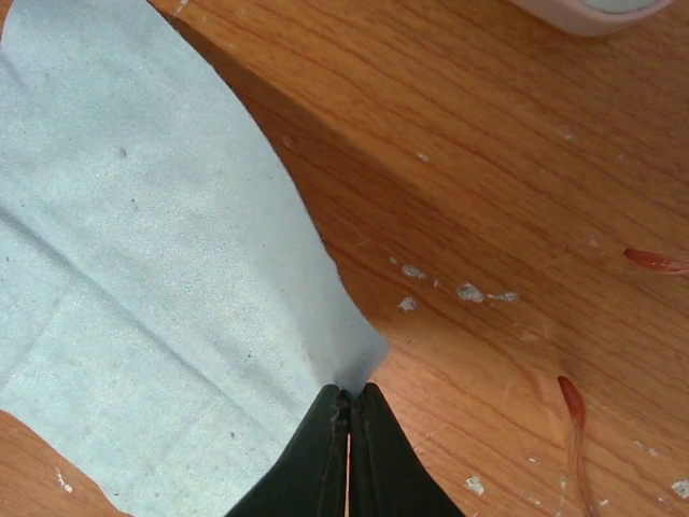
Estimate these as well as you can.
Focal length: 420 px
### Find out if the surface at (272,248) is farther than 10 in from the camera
No.

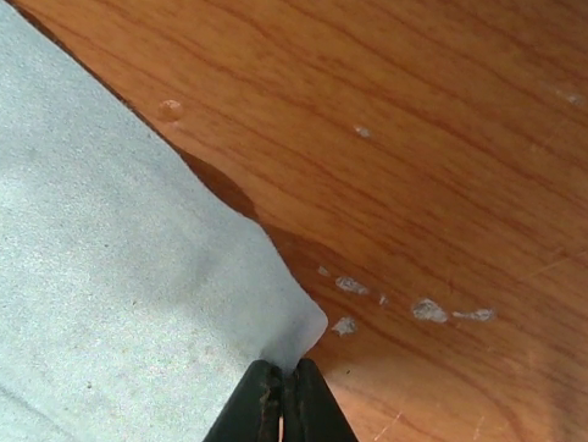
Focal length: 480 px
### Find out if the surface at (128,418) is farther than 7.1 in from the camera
No.

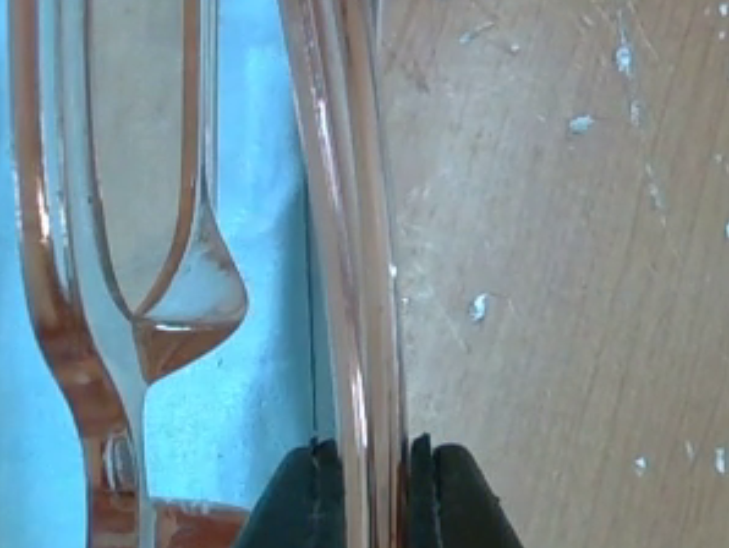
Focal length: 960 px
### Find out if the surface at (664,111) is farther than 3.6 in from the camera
Yes.

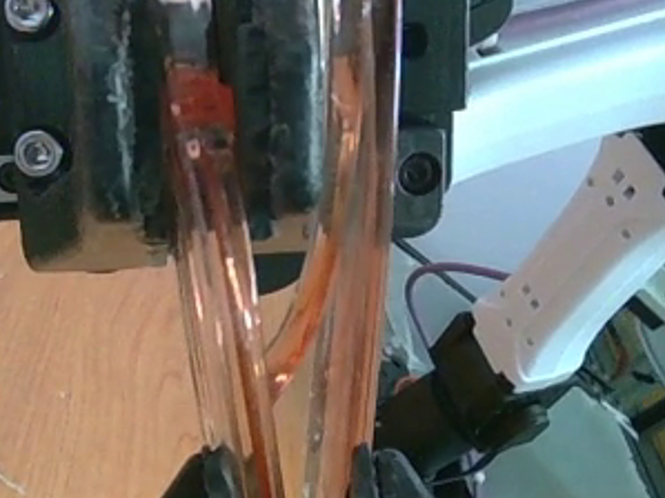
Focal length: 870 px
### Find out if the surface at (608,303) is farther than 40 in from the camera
No.

